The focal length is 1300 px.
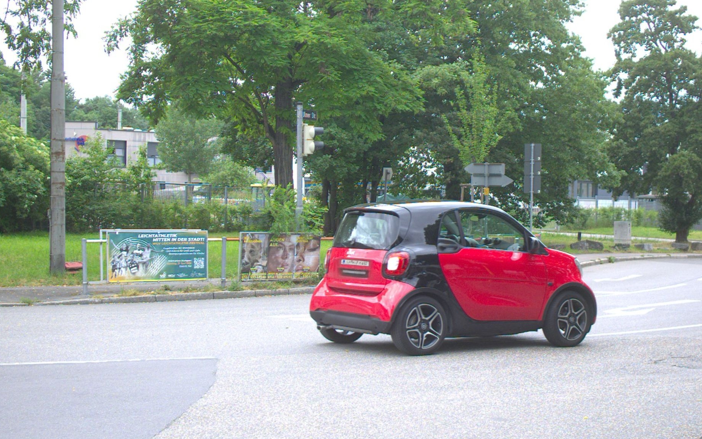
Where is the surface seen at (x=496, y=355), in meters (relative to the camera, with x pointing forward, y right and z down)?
(12.87, 1.44, 1.33)

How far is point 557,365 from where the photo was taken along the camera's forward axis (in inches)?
482

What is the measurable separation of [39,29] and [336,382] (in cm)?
2033

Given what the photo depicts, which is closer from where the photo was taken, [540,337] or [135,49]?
[540,337]

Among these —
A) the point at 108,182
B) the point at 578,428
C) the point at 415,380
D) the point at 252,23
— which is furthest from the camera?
the point at 108,182

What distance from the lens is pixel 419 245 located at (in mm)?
12691

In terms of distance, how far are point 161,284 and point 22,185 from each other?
19517 millimetres

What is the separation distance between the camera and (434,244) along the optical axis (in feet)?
41.6

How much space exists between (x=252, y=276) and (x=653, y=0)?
4340 cm

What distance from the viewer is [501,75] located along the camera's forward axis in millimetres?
46460

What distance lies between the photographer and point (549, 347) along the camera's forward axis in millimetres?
13280

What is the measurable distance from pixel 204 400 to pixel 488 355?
3.99m

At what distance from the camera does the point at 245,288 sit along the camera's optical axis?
23628mm

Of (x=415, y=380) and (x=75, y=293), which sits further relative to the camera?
(x=75, y=293)

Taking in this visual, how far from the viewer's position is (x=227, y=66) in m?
29.2

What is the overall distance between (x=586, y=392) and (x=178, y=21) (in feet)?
66.4

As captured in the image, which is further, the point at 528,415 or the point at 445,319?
the point at 445,319

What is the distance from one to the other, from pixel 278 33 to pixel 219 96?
6.24 feet

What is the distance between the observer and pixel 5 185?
42.3 m

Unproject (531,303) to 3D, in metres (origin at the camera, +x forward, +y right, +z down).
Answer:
(13.20, 1.83, 0.84)

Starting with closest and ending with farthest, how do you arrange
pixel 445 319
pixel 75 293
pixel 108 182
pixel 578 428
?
pixel 578 428
pixel 445 319
pixel 75 293
pixel 108 182

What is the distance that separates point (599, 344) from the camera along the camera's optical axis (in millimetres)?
14305

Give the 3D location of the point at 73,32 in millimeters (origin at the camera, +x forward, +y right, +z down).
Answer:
(24931, -5327, -3567)
